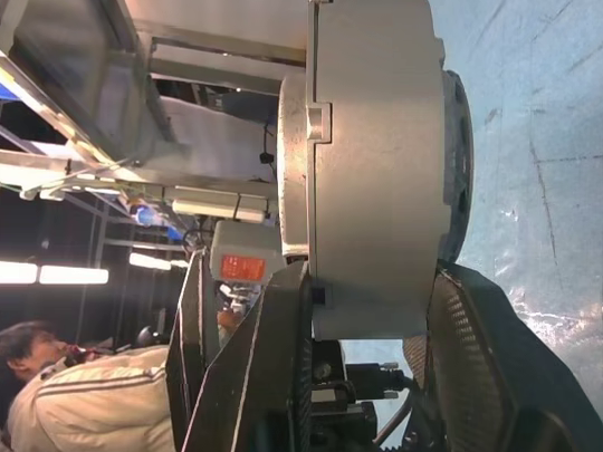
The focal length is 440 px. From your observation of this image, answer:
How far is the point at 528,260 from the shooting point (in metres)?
0.203

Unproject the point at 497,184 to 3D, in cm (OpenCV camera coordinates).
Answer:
(10.8, -2.3, 23.8)

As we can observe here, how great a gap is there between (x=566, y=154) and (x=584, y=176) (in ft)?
0.052

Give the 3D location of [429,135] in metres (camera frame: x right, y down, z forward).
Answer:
(0.025, -0.017, 0.084)

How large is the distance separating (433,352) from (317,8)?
0.259 feet

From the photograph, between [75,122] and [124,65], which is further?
[124,65]

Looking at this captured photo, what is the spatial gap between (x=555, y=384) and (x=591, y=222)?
0.137 metres

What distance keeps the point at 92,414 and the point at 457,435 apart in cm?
148.1

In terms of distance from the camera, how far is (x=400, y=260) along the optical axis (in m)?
0.087

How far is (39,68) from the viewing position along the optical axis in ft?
1.797

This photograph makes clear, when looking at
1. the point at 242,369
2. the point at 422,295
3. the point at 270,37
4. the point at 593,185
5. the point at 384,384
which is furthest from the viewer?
the point at 270,37

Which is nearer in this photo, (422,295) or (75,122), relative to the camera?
(422,295)

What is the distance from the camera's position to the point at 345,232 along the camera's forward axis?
8.7 centimetres

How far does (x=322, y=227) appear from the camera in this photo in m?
0.087

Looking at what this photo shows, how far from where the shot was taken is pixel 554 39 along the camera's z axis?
0.672ft

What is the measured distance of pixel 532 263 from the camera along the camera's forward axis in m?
0.201

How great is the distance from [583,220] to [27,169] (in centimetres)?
93.2

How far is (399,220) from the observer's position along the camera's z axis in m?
0.085

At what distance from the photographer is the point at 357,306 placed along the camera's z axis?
0.092 meters

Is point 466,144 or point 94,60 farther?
point 94,60

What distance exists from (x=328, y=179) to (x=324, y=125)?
0.035 feet

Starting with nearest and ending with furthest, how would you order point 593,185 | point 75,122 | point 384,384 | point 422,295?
point 422,295
point 593,185
point 384,384
point 75,122

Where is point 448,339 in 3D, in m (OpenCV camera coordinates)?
(0.027, 0.021, 0.079)
